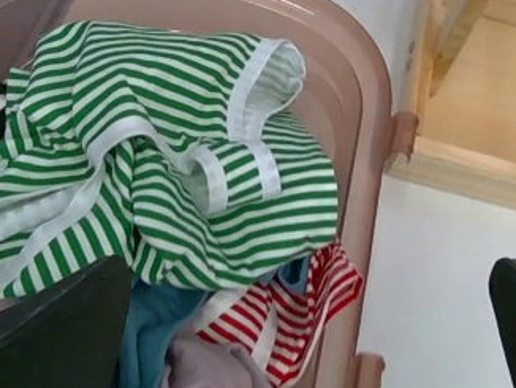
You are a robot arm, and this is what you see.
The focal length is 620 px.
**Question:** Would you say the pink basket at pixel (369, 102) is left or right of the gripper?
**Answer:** right

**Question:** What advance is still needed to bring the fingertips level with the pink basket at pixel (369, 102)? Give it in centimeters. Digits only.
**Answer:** 27

